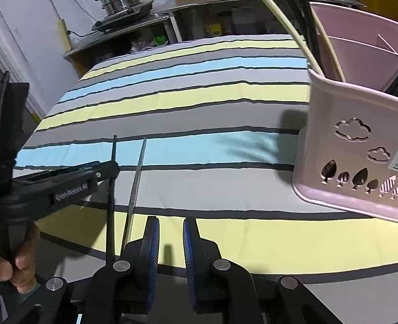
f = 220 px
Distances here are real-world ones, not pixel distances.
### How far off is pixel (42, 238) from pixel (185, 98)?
about 267 mm

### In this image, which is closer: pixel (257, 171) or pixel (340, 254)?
pixel (340, 254)

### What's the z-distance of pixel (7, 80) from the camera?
about 98 mm

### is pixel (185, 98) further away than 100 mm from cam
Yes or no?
yes

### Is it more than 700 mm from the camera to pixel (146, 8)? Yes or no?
yes

